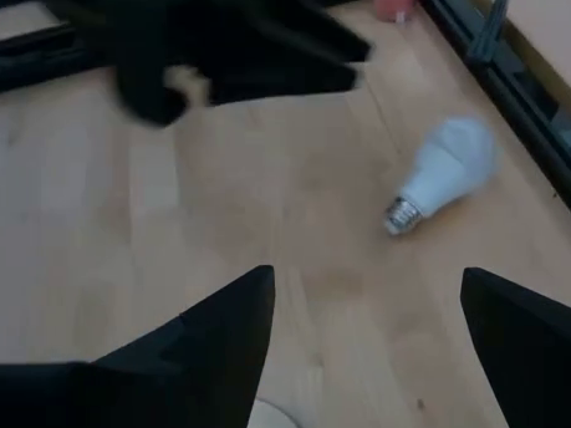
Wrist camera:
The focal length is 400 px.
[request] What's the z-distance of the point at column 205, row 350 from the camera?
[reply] ~6.7 cm.
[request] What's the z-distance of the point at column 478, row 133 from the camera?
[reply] ~29.9 cm.
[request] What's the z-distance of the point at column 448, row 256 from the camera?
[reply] ~28.9 cm.
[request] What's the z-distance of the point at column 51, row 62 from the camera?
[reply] ~47.7 cm.
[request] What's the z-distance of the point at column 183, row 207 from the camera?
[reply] ~36.0 cm.
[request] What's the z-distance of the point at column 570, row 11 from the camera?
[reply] ~39.7 cm.
